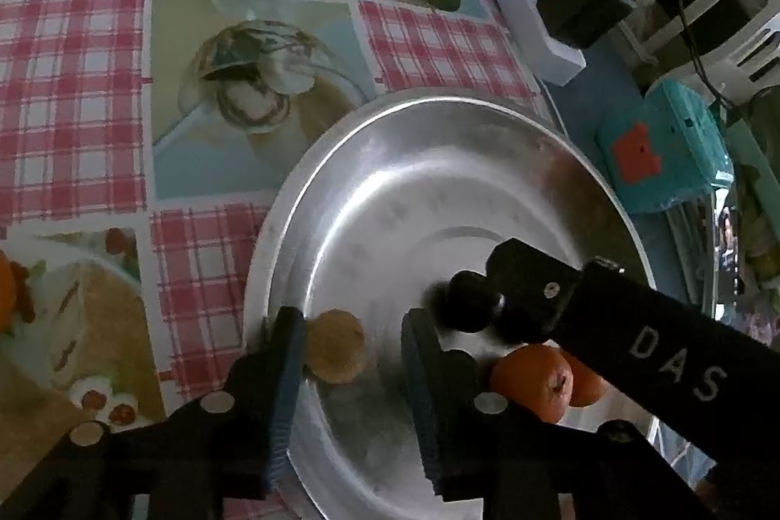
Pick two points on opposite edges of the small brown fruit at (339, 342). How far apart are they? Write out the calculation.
True span ~ 2.7 cm
Endpoints: (338, 385), (341, 309)
Span in pixels = sqrt((341 - 338)**2 + (385 - 309)**2) = 76 px
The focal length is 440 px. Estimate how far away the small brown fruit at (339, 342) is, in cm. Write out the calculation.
Distance from the camera = focal length * true span / span in pixels = 440 * 2.7 / 76 = 15.6 cm
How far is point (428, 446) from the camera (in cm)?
7.4
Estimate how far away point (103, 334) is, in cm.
13.4
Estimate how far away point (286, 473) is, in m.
0.11
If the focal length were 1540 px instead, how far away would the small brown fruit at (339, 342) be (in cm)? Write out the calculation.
Distance from the camera = focal length * true span / span in pixels = 1540 * 2.7 / 76 = 54.7 cm
